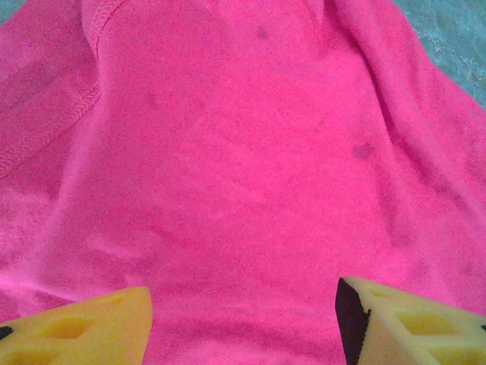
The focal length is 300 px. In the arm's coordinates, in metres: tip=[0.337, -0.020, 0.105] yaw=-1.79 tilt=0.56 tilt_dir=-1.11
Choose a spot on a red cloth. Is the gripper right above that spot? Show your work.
Red cloth: at (230, 156)
Going straight down, the gripper lands at: (175, 227)
Error right in the image ~ 0.036 m
Error up in the image ~ 0.042 m
Image right, in the arm's axes = (cos(yaw), sin(yaw)) = (cos(-1.79), sin(-1.79)) = (-0.217, -0.976)
Image up, in the arm's axes = (-sin(yaw), cos(yaw)) = (0.976, -0.217)
Move = error right * image right + error up * image up = 0.036 * (-0.217, -0.976) + 0.042 * (0.976, -0.217) = (0.033, -0.044) m
Goal = tip + move = (0.337, -0.020) + (0.033, -0.044) = (0.370, -0.064) m
Distance to move = sqrt(0.033**2 + (-0.044)**2) = 0.055 m
Lined up (within 0.02 m)? 0.055 >= 0.02, so no
